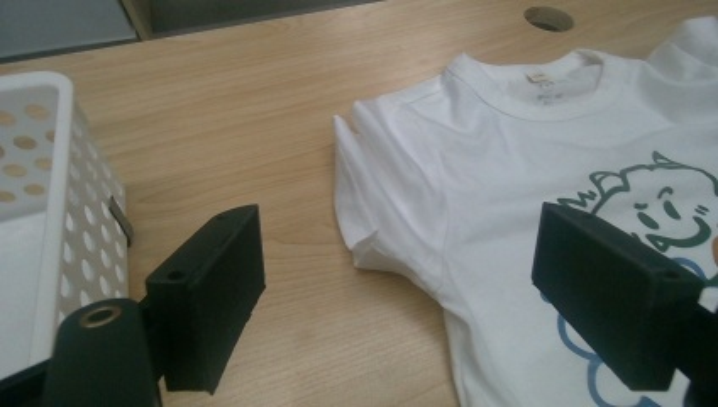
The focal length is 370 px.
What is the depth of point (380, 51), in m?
0.324
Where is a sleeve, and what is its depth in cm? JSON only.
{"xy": [390, 202], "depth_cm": 22.7}
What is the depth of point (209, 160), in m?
0.245
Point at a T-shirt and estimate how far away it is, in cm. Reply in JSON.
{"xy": [581, 131], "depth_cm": 27.3}
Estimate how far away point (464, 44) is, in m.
0.335
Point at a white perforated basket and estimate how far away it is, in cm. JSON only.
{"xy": [63, 241], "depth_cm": 12.7}
